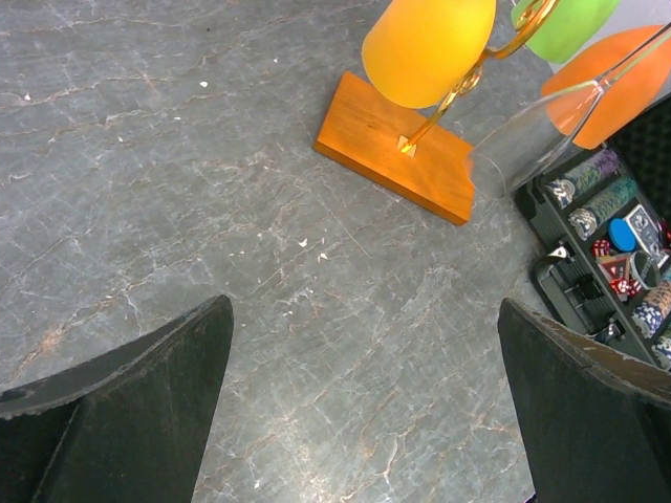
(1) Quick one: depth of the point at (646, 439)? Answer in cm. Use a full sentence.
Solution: The distance from the camera to the point at (646, 439) is 6.6cm.
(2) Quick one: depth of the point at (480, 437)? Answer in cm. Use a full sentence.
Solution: The distance from the camera to the point at (480, 437) is 48.0cm.
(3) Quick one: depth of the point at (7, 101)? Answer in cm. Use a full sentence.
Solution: The distance from the camera to the point at (7, 101) is 41.5cm.
